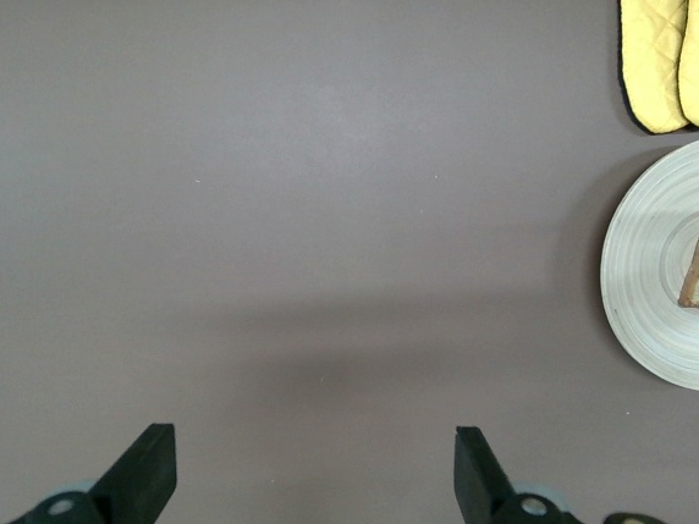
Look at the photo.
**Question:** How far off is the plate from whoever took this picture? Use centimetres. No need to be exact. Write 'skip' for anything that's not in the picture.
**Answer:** 55

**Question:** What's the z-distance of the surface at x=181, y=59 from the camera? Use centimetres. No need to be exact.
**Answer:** 53

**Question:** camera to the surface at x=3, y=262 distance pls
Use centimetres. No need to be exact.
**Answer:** 56

